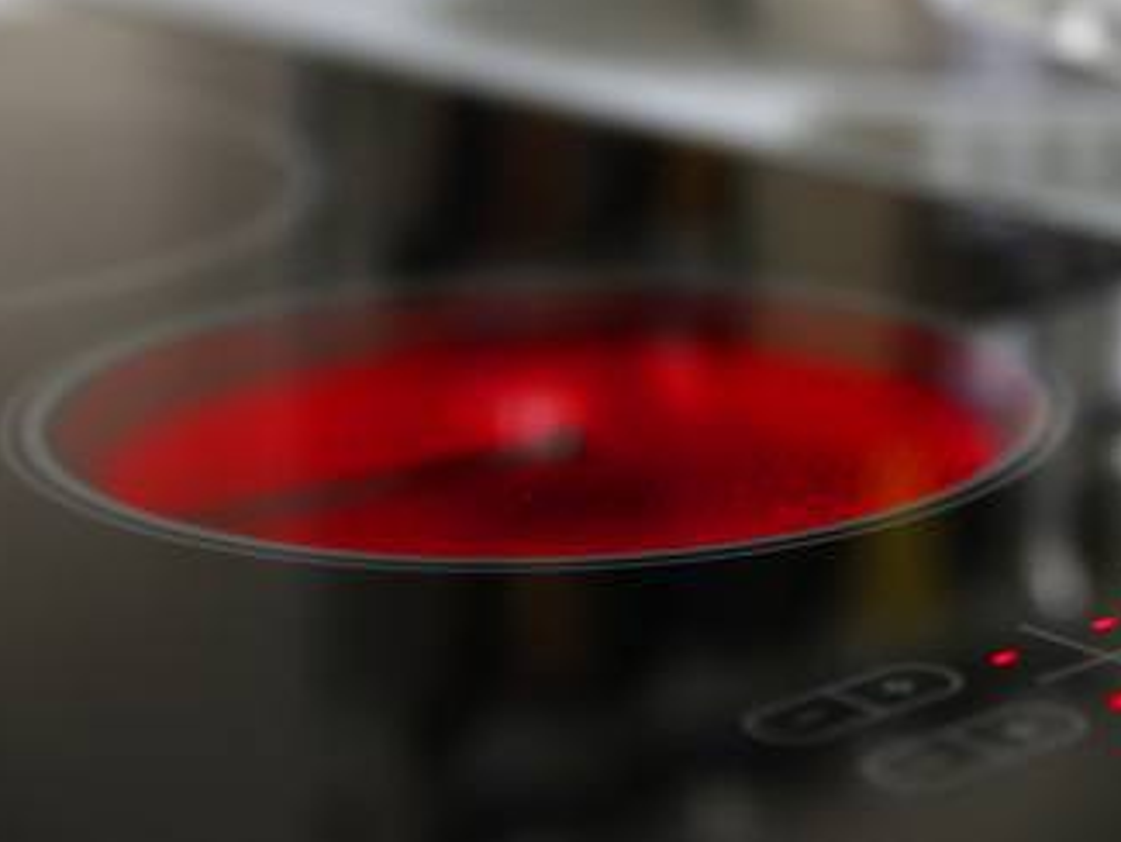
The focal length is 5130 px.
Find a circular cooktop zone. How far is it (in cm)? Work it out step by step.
Location: (539, 422)
Endpoints: (12, 433), (1046, 412)
Size in the image = √((1046 − 12)² + (433 − 412)²) = 1034 px
Actual size ≈ 20.0 cm
Depth = focal length × actual size ÷ size in the image = 5130 × 20.0 ÷ 1034 = 99.2 cm
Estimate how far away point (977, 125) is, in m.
1.239
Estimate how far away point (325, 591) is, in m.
0.884
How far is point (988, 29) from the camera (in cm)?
126.4
